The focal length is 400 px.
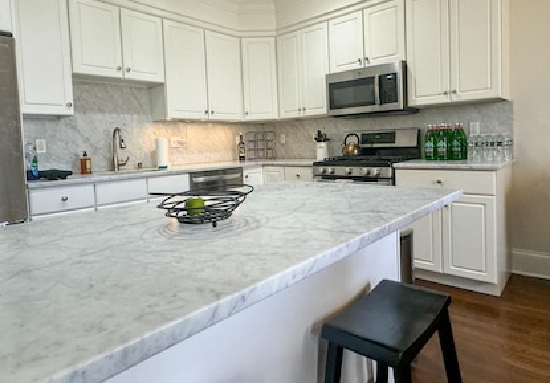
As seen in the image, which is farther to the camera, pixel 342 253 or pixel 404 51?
pixel 404 51

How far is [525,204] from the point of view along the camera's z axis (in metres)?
3.13

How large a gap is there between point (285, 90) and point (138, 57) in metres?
1.52

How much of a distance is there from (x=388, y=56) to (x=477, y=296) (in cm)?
201

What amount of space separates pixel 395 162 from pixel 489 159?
691mm

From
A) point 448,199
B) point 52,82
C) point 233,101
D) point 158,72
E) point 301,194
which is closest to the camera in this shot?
point 448,199

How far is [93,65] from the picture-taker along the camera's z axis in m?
3.02

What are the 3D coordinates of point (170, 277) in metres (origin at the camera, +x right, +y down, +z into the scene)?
(-0.17, 0.14, 0.65)

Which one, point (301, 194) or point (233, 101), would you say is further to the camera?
point (233, 101)

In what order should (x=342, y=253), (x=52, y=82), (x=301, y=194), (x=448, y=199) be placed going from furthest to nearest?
1. (x=52, y=82)
2. (x=301, y=194)
3. (x=448, y=199)
4. (x=342, y=253)

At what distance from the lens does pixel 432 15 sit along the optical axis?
3047 mm

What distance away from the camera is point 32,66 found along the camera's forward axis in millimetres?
2697

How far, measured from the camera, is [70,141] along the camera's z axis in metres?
3.22

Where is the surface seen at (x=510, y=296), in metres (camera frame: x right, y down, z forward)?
(1.64, 0.73, 2.76)

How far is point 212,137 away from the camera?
4.31 m

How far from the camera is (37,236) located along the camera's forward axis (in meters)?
1.02

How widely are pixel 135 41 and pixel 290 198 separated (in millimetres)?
2529

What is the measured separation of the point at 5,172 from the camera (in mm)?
2293

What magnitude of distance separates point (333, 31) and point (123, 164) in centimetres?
228

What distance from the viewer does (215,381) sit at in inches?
34.2

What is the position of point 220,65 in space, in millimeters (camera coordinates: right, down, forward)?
(-545, -1264, 3967)

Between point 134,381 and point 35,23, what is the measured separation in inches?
113

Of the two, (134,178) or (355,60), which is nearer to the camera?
(134,178)
